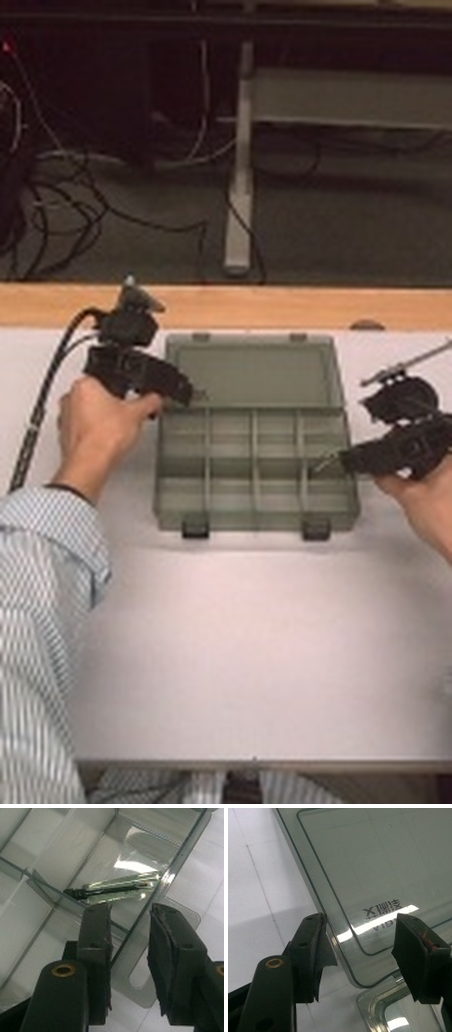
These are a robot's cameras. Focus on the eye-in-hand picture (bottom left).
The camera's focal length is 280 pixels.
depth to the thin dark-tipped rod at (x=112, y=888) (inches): 5.8
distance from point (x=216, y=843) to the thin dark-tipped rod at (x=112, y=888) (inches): 2.4
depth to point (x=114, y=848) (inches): 6.1
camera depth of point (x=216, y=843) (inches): 6.0
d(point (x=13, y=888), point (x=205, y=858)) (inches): 4.2
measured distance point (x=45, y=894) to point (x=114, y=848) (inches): 1.9
